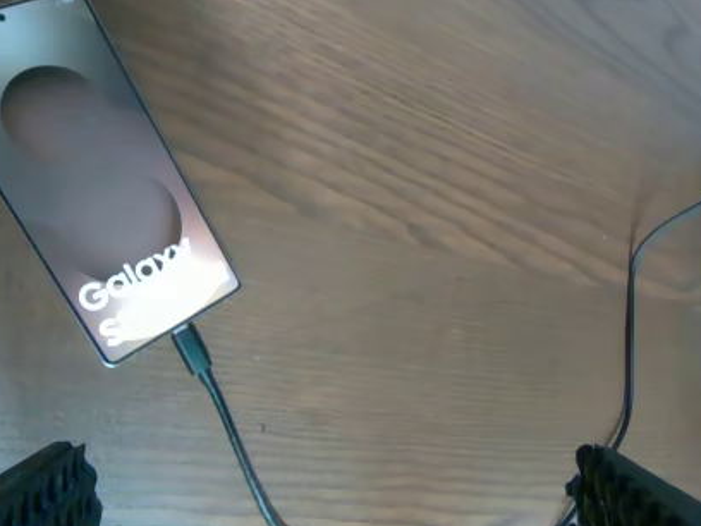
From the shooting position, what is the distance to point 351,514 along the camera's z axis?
0.327 m

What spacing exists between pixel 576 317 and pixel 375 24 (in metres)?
0.275

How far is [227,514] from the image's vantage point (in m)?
0.287

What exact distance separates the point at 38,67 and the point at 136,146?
0.052 m

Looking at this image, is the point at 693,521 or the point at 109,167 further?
the point at 109,167

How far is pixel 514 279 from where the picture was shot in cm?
41.8

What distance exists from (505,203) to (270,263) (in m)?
0.198

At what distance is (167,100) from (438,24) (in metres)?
0.208

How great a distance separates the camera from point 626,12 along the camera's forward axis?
0.531 m

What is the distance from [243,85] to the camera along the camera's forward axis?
313 millimetres

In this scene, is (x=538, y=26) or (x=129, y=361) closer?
(x=129, y=361)

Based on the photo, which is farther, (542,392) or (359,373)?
(542,392)

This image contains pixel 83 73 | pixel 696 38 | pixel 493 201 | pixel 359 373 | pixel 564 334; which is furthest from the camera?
pixel 696 38

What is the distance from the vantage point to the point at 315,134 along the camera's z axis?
0.335 m

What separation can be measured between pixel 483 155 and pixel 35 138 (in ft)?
0.949

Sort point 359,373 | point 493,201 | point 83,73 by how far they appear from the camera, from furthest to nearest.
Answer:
1. point 493,201
2. point 359,373
3. point 83,73

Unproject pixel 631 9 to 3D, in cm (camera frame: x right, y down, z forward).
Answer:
(26.7, -24.1, 53.5)

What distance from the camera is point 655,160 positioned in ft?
1.763

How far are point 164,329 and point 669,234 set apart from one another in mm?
486

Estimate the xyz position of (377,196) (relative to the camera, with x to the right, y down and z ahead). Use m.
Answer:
(0.017, -0.042, 0.356)

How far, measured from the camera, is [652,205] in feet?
1.731

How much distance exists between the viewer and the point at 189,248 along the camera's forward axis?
0.280 m

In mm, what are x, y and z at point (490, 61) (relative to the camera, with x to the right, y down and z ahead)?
(105, -152, 424)
